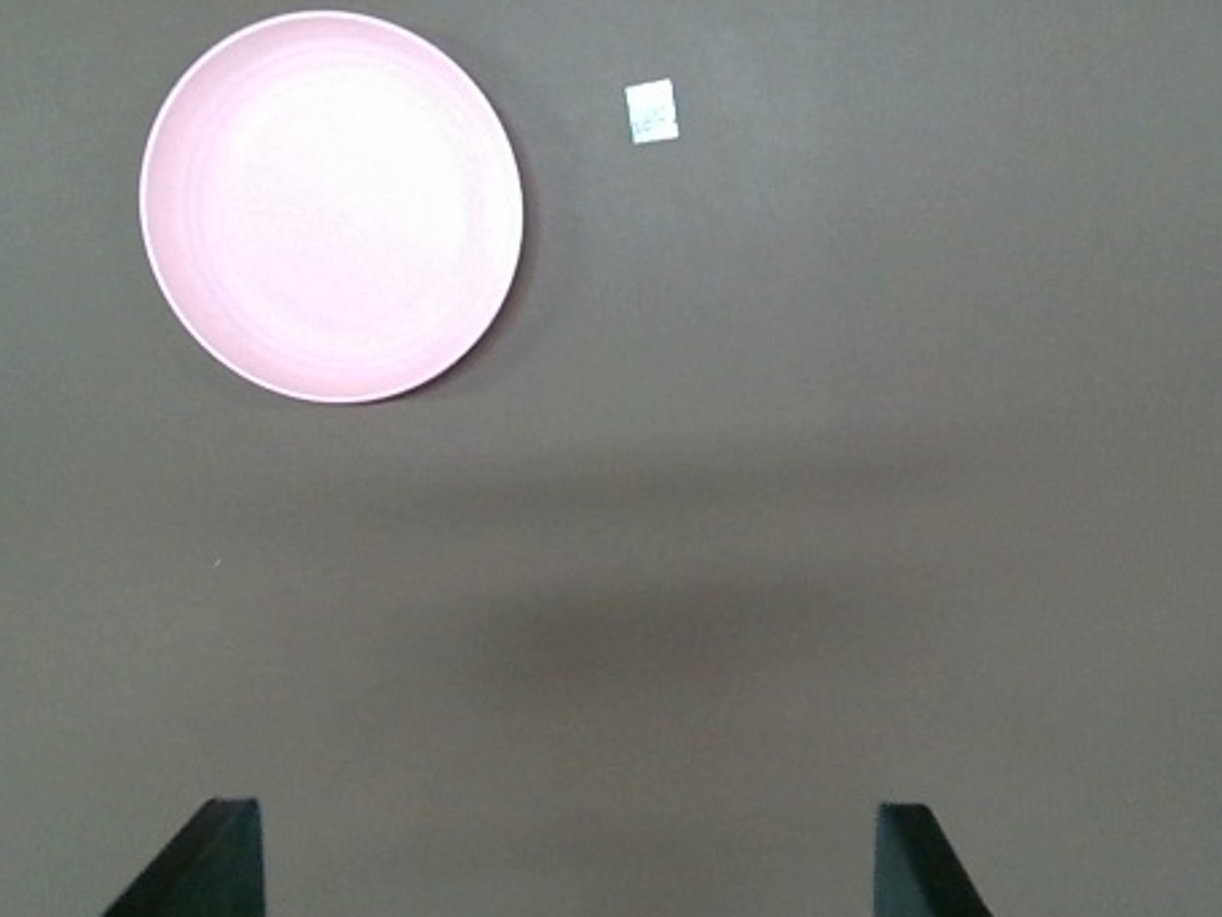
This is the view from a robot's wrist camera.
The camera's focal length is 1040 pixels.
Query: Horizontal position check: is the small white tag right or left of the pink plate at [330, 207] in the image?
A: right
B: left
Result: A
Query: In the robot's view, is the pink plate at [330, 207] wider than 16 inches?
A: No
B: Yes
Result: A
